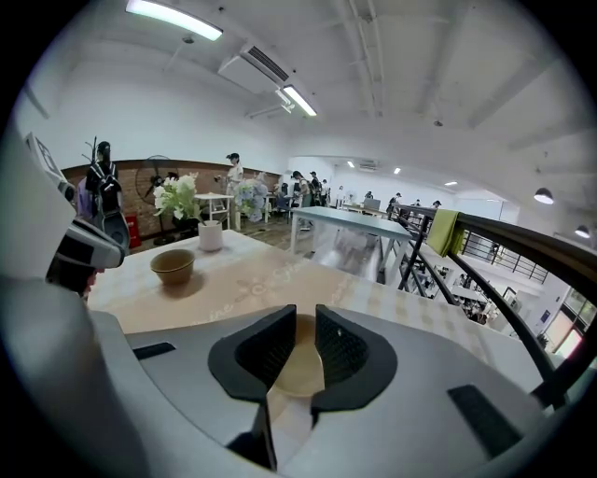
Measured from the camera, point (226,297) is 26cm away.
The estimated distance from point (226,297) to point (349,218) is 130cm.
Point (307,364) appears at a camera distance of 16cm.
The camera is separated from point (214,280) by 30cm.
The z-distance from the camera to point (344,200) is 507cm.
